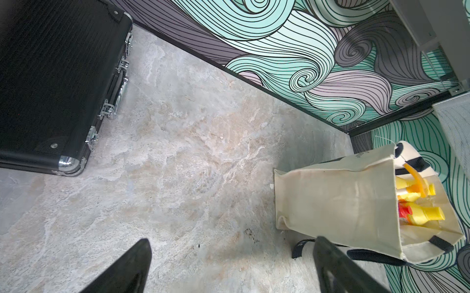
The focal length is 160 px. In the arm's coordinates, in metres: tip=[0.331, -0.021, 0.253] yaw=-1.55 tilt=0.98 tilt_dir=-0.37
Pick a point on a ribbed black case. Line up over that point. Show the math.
Ribbed black case: at (51, 75)
Going straight down, the gripper lands at: (162, 230)
Gap right in the image ~ -0.186 m
Gap up in the image ~ 0.188 m
Image right, in the arm's axes = (cos(yaw), sin(yaw)) = (cos(-1.55), sin(-1.55)) = (0.021, -1.000)
Image up, in the arm's axes = (-sin(yaw), cos(yaw)) = (1.000, 0.021)
Move = gap right * image right + gap up * image up = -0.186 * (0.021, -1.000) + 0.188 * (1.000, 0.021) = (0.184, 0.190) m
New position = tip + move = (0.331, -0.021) + (0.184, 0.190) = (0.515, 0.169) m
Distance to move = sqrt(0.184**2 + 0.190**2) = 0.264 m
Lined up already (within 0.02 m)? 0.264 >= 0.02, so no
